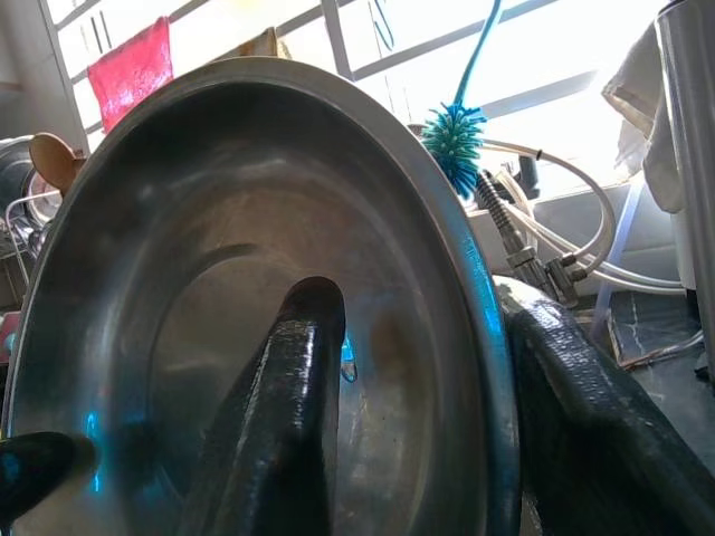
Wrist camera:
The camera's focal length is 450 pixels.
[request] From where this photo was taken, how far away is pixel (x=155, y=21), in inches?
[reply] 30.6 inches
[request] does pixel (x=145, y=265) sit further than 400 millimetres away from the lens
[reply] No
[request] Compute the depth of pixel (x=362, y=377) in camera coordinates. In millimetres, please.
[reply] 120 millimetres
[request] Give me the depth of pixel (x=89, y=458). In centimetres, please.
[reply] 17.2 centimetres
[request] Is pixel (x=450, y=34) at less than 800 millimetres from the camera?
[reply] Yes
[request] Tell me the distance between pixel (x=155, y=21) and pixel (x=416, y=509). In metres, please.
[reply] 0.911 metres
